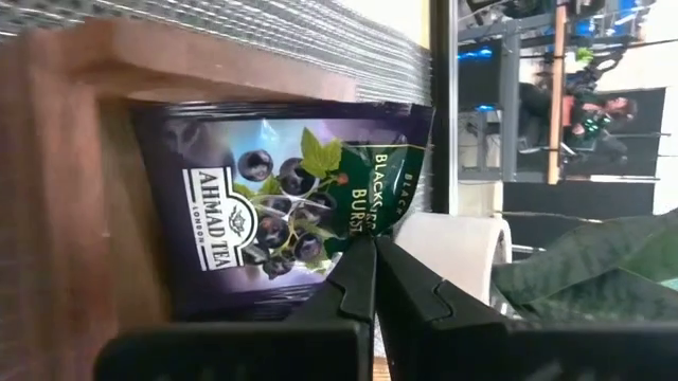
(1) Is the surface at (x=542, y=101) more remote from the camera than the wooden wall at (x=86, y=191)?
A. No
B. Yes
Solution: B.
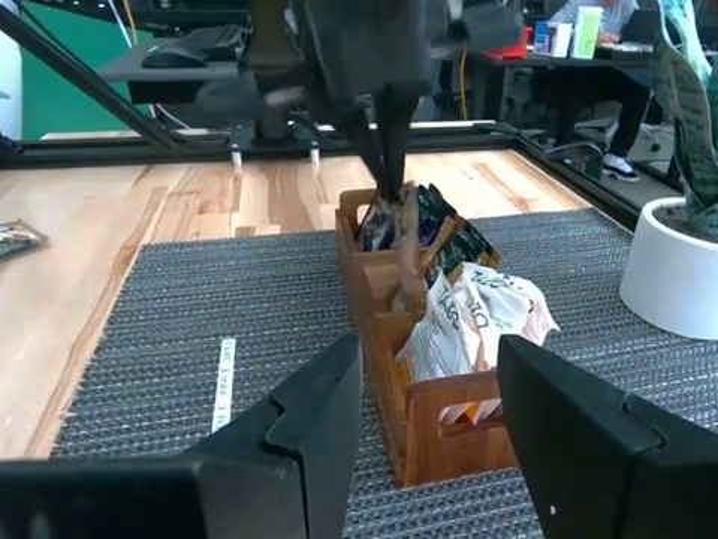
(2) Is the surface at (x=115, y=366) more remote from the camera than the surface at (x=320, y=86)?
A. Yes
B. No
Solution: A.
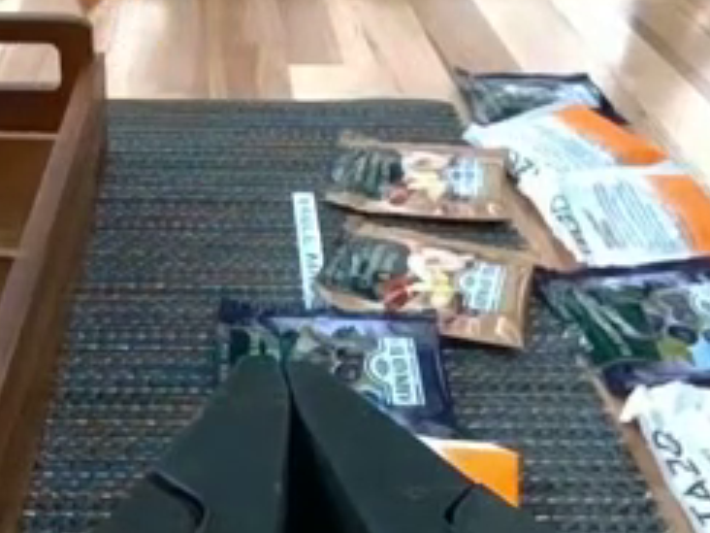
(3) Is the surface at (x=196, y=80) more remote from the camera than the surface at (x=708, y=240)?
A. Yes
B. No
Solution: A.
